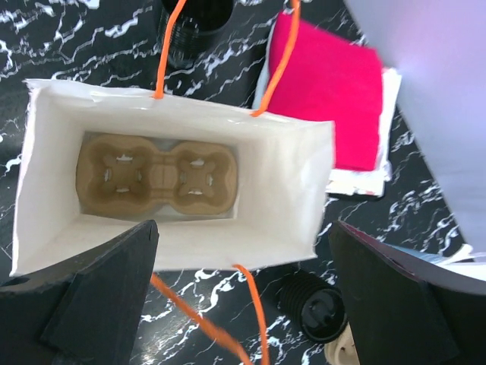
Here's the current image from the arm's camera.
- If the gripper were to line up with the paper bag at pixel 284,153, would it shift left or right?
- Right for the paper bag at pixel 284,153.
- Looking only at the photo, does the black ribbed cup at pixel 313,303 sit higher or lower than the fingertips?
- The black ribbed cup at pixel 313,303 is lower in the photo.
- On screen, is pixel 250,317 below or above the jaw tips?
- Pixel 250,317 appears below the jaw tips in the image.
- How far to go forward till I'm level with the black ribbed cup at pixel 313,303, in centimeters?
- Around 7.8 cm forward.
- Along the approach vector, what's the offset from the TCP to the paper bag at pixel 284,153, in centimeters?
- It's 14.0 cm.
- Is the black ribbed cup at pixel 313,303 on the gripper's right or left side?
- Hmm, right.
